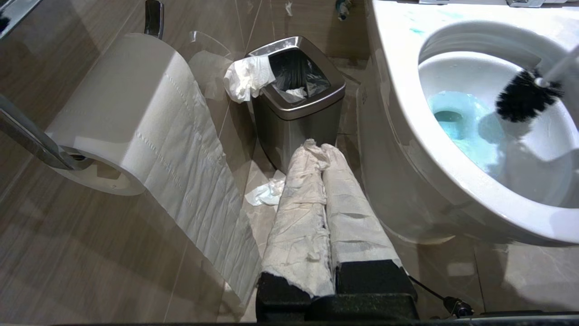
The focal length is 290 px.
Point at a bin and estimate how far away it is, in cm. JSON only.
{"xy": [294, 119], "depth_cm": 64.6}
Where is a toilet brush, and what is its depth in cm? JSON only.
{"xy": [531, 92], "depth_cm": 54.4}
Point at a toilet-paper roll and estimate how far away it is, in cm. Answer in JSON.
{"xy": [133, 121], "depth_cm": 20.4}
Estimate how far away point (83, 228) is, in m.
0.293
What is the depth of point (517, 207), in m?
0.362
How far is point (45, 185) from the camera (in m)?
0.248
